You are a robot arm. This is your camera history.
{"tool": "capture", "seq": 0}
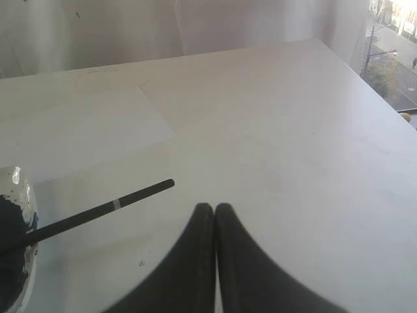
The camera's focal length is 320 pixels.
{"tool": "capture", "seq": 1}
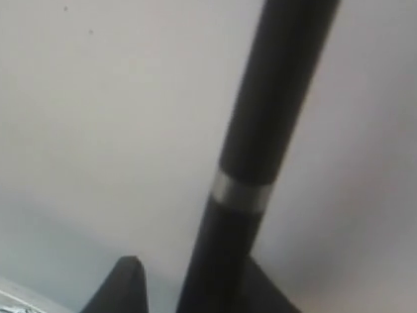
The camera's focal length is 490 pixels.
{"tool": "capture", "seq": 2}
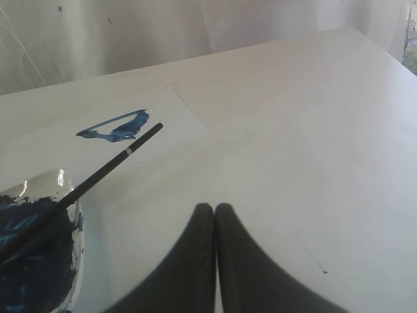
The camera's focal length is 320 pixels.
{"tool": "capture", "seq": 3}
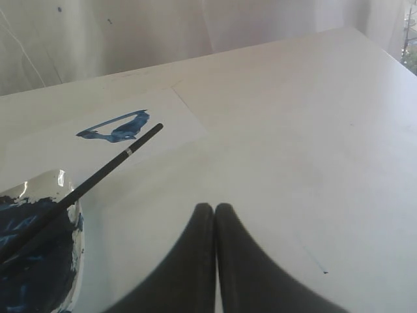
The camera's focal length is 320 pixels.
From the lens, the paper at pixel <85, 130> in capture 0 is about 49.0 cm away.
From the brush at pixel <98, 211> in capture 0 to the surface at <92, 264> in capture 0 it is 4.8 cm.
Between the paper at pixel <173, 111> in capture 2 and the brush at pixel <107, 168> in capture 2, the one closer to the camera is the brush.
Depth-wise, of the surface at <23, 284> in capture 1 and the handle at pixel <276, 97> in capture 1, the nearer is the handle at pixel <276, 97> in capture 1.
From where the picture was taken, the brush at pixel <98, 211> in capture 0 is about 30.3 cm away.
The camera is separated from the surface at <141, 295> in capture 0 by 6.6 cm.
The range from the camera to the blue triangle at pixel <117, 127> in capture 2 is 52.1 cm.
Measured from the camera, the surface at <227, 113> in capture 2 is 48.7 cm away.
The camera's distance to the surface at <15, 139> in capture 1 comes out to 15.5 cm.
